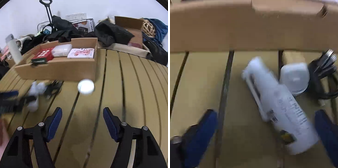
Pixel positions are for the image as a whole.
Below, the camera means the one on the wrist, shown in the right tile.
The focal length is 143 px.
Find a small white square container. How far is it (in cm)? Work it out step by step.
Location: (295, 78)
Edges: (293, 62), (296, 95)
Size in pixels = sqrt((296 - 293)^2 + (95 - 62)^2) = 33 px
Real size: about 3.1 cm
Distance from the camera = focal length * real size / size in pixels = 143 * 3.1 / 33 = 13.4 cm
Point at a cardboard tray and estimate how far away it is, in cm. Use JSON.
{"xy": [266, 29], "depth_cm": 13.5}
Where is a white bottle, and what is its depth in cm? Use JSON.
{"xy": [279, 106], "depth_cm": 11.1}
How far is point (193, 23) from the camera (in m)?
0.117
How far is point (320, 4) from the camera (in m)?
0.223
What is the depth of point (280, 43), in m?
0.154
